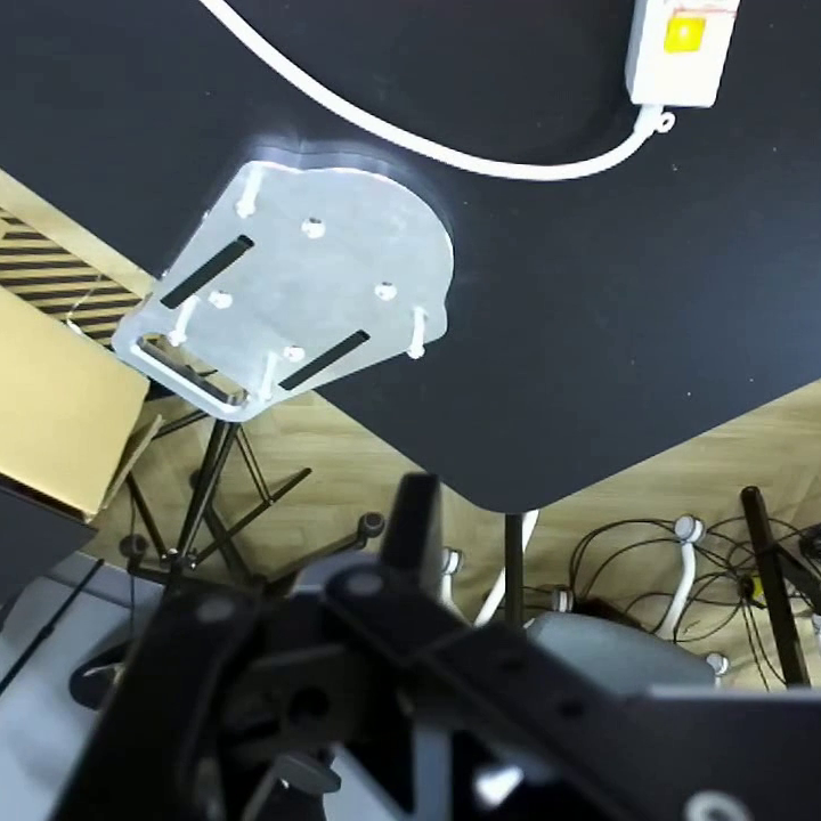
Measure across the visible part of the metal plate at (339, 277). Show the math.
Actual size ≈ 16.4 cm
Opposite edges: (201, 224), (377, 362)
Size in pixels = sqrt((377 - 201)^2 + (362 - 224)^2) = 224 px
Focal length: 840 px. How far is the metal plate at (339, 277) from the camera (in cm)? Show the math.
Depth = focal length * actual size / size in pixels = 840 * 16.4 / 224 = 61.5 cm
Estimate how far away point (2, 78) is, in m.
0.51
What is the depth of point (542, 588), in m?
2.38
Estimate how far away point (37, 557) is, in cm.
134.5
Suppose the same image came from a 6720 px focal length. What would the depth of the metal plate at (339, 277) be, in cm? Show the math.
Depth = focal length * actual size / size in pixels = 6720 * 16.4 / 224 = 492.0 cm
